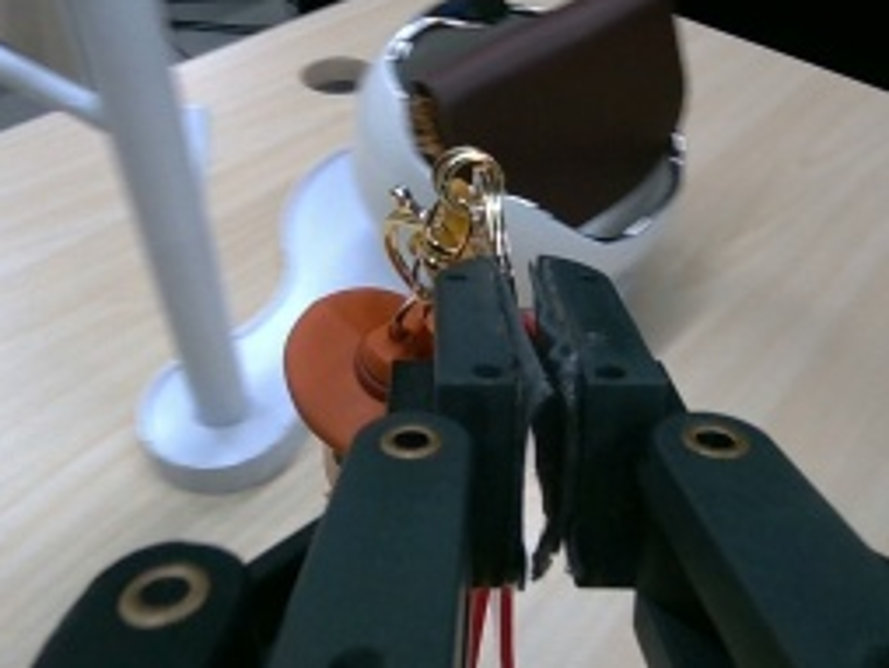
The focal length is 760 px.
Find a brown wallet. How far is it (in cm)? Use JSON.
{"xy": [554, 92], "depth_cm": 26.5}
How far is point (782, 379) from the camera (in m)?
0.318
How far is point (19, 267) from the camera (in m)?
0.346
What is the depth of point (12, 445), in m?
0.276
